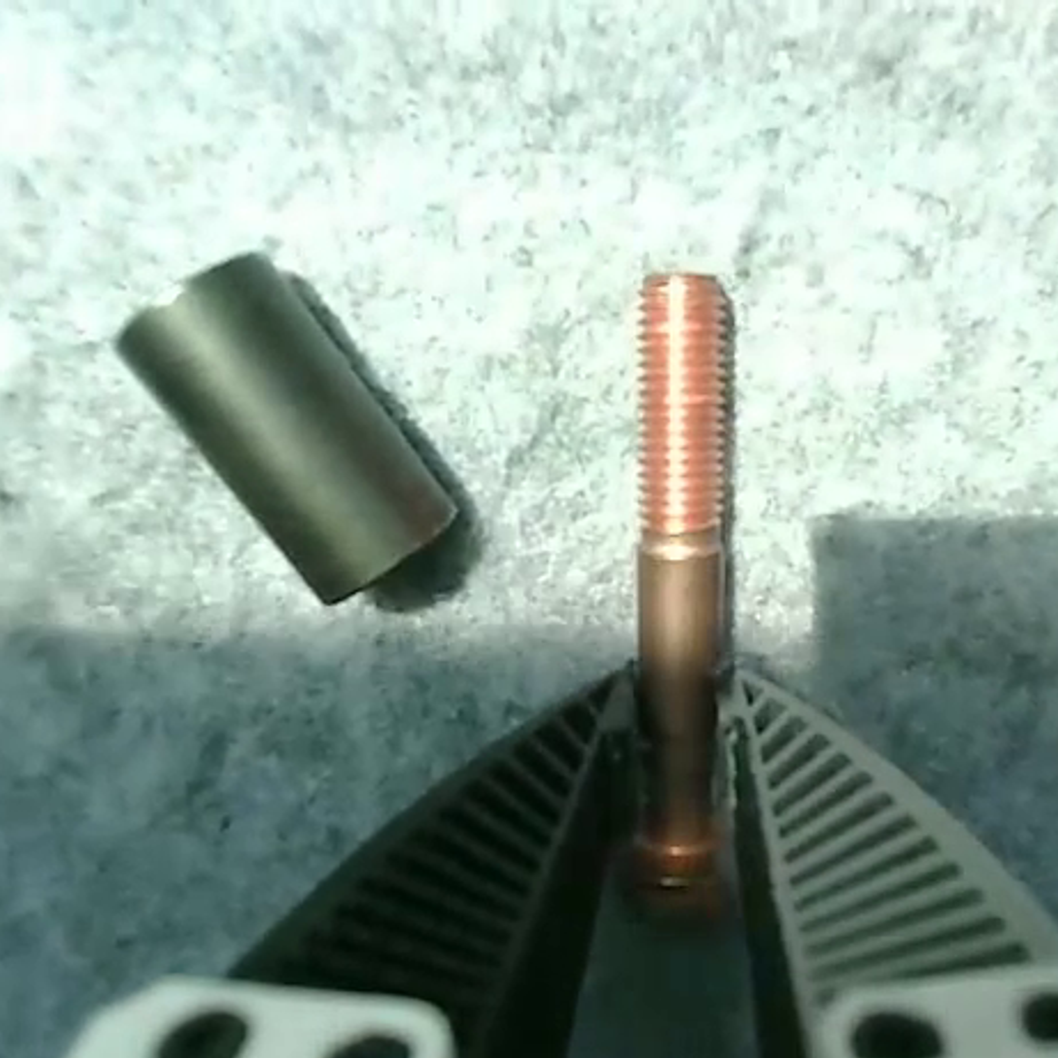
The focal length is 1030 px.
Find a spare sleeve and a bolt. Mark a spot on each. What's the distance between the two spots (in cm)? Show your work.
Spare sleeve: at (292, 460), depth ≈ 10.6 cm
Bolt: at (682, 508), depth ≈ 11.8 cm
Difference across the image ≈ 4.0 cm
Depth difference = 11.8 − 10.6 = 1.2 cm
Distance = √(difference across the image² + depth difference²) = √(4.0² + 1.2²) = 4.2 cm
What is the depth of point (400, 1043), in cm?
7.3
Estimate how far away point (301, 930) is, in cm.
8.8
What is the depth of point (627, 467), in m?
0.123
